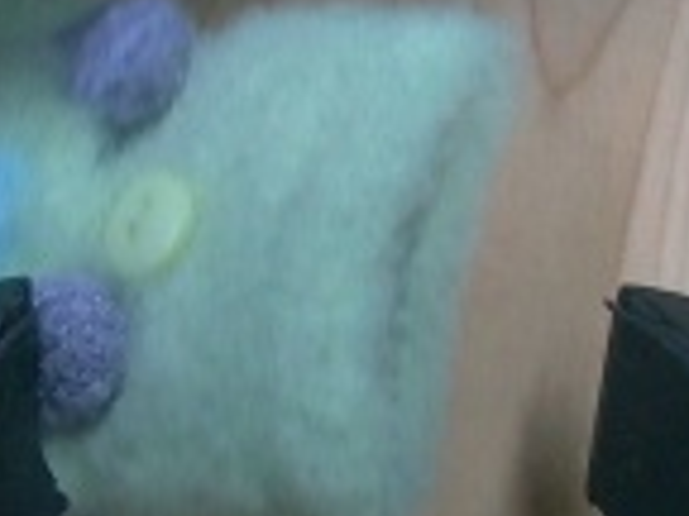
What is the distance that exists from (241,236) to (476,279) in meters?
0.050

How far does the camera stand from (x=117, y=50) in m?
0.095

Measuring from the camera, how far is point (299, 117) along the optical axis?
9.4cm

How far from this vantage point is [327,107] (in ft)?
0.308

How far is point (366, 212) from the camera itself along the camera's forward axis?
0.089 metres

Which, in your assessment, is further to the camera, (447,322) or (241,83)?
(447,322)

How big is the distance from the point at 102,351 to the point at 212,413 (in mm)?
11

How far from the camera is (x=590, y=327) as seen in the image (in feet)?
0.418

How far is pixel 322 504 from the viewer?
0.283 feet

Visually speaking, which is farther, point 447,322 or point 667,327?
point 447,322

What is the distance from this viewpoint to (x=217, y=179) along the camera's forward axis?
0.093 m

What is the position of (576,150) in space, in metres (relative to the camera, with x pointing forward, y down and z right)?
(0.142, -0.014, 0.030)

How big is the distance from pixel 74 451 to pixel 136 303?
0.048 feet

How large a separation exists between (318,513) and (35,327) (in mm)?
29

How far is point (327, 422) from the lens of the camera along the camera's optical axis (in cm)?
8.5

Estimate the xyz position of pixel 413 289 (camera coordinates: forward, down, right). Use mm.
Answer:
(96, 3, 6)

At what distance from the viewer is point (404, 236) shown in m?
0.091

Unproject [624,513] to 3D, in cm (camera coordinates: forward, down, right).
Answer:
(9.2, 2.2, 2.4)

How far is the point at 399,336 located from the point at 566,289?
0.044 meters
